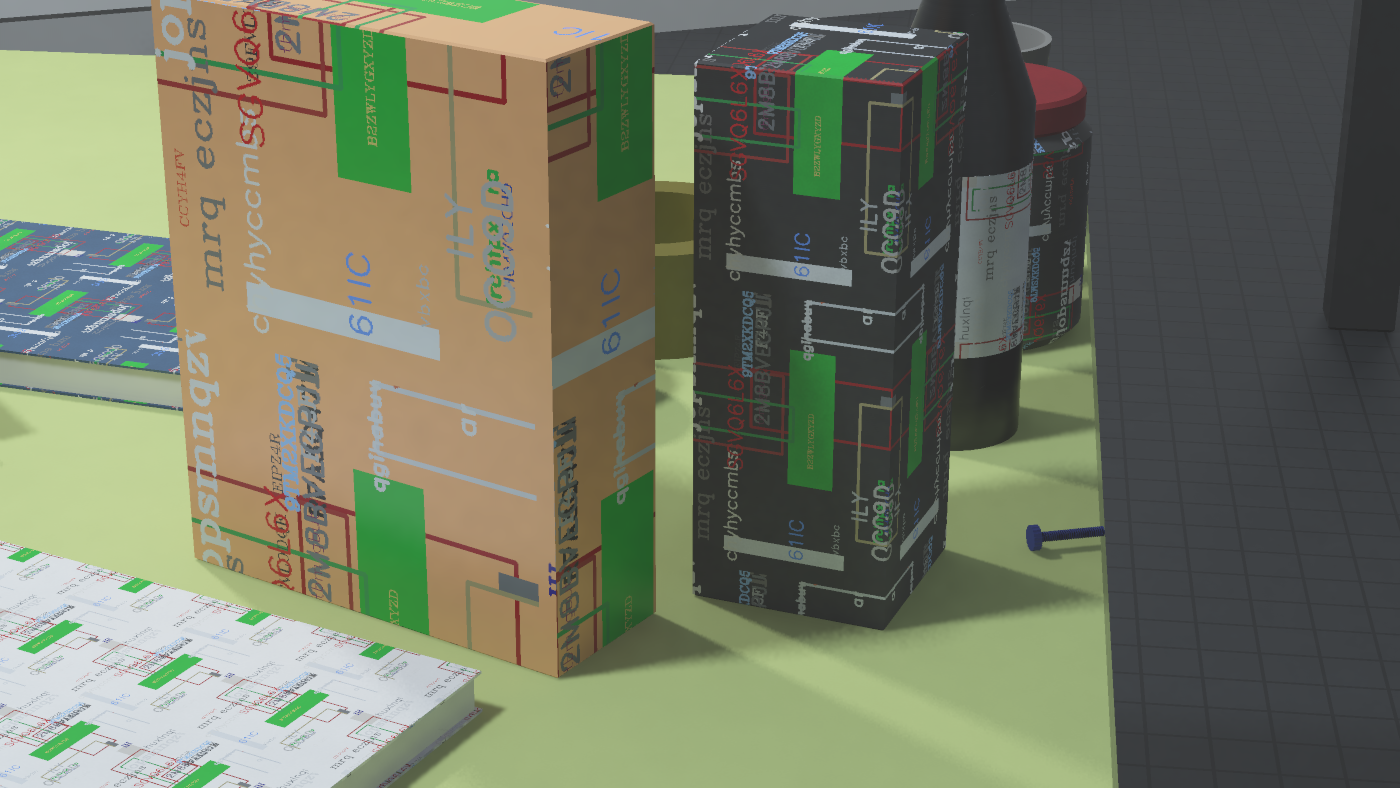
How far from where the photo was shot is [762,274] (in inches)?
33.18

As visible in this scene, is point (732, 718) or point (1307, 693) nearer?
point (732, 718)

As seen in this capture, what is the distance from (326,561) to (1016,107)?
1.037ft

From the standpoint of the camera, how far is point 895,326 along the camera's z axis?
0.83 m

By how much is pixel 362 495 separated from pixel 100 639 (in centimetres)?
9.9

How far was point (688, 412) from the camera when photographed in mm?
1055

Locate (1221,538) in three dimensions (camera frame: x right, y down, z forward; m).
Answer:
(0.496, 0.138, 2.412)

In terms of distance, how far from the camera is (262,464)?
887 millimetres

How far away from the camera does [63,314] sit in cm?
111.1

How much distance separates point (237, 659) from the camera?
0.82 meters

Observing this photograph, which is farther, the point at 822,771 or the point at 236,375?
the point at 236,375

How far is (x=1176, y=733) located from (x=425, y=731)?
4.493 feet

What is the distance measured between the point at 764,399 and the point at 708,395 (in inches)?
0.81

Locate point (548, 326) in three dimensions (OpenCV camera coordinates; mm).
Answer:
(-47, -21, 794)

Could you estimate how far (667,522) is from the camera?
95.5cm

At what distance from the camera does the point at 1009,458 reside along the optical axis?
1.01 m
